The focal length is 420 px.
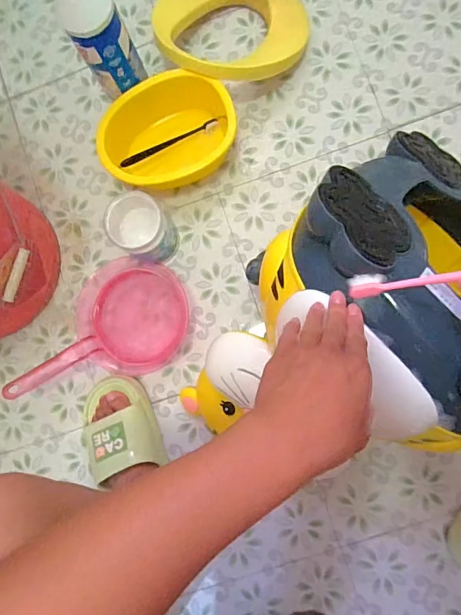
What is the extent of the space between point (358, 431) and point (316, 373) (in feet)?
0.151

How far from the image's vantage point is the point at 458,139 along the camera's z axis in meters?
0.689

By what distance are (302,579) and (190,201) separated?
637 millimetres

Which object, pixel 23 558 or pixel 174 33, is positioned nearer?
pixel 23 558

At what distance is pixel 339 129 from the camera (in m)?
0.703

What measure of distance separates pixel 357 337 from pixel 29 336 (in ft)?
1.949

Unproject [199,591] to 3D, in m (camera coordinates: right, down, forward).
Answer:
(-0.049, 0.450, 0.661)

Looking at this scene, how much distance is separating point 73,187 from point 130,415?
403 mm

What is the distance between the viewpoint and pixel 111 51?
572 millimetres

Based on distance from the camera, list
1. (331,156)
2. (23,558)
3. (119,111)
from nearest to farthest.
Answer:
(23,558) < (119,111) < (331,156)

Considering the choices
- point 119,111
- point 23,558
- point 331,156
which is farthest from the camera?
point 331,156

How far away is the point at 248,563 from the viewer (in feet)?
2.154

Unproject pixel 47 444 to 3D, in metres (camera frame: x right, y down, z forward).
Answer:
(-0.306, 0.230, 0.702)

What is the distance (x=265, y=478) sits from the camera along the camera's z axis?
22.5cm

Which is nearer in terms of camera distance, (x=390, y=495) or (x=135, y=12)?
(x=390, y=495)

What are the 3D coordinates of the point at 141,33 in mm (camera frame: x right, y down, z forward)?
(-157, -486, 748)

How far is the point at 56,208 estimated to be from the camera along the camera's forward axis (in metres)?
0.729

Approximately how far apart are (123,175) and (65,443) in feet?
1.489

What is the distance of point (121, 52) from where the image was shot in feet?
1.918

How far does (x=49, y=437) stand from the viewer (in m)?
0.703

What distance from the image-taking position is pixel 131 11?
746 millimetres

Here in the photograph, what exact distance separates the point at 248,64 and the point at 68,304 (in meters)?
0.507
